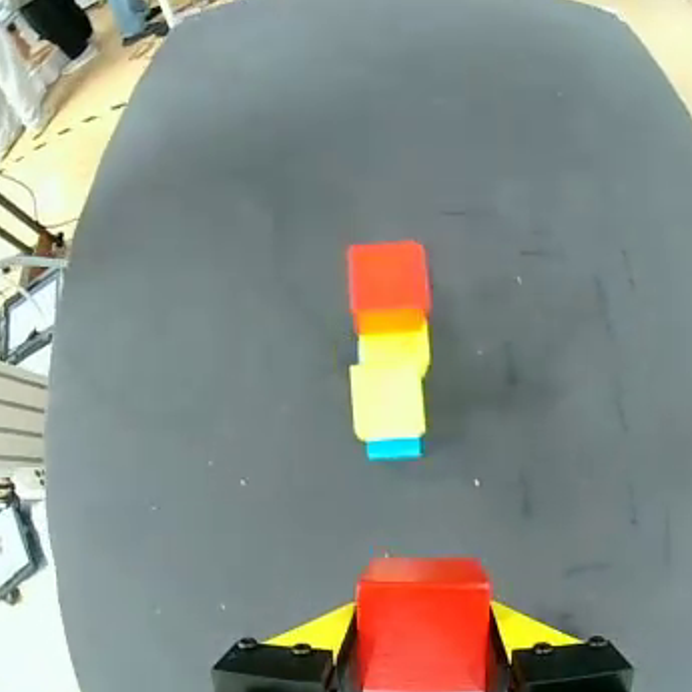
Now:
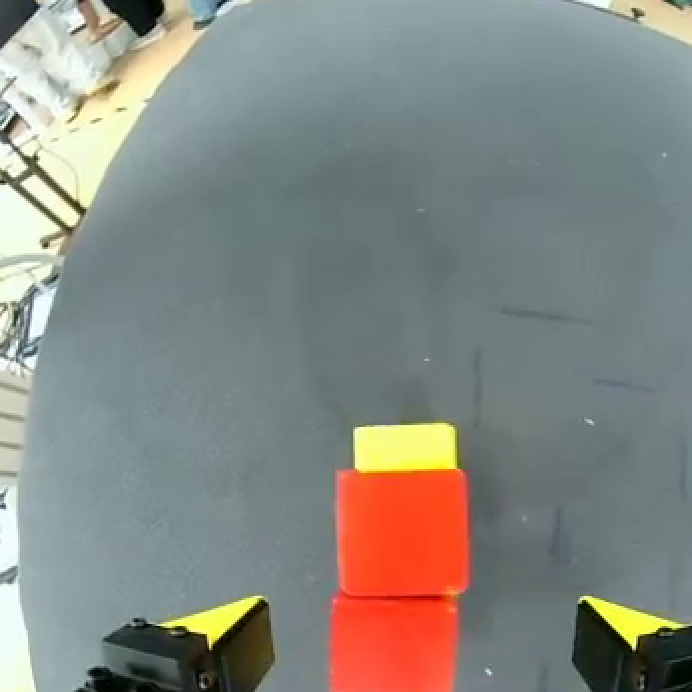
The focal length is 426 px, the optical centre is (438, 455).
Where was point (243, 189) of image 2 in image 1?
[238, 156]
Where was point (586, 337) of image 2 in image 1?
[515, 228]
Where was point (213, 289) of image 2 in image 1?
[224, 227]
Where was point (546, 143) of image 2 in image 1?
[471, 100]
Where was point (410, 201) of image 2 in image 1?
[371, 151]
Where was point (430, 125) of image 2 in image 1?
[379, 96]
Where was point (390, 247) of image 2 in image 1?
[360, 183]
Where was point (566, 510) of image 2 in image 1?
[518, 347]
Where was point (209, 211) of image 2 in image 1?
[211, 174]
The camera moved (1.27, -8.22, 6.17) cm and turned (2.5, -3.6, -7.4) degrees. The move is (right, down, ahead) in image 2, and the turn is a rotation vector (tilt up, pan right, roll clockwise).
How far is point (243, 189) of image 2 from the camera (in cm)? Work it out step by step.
Match in image 1: (238, 156)
Lens distortion: too large to triangulate
Depth ≈ 22.8 cm
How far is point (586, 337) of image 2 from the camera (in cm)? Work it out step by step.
Match in image 1: (515, 228)
Lens distortion: too large to triangulate
Depth ≈ 22.8 cm
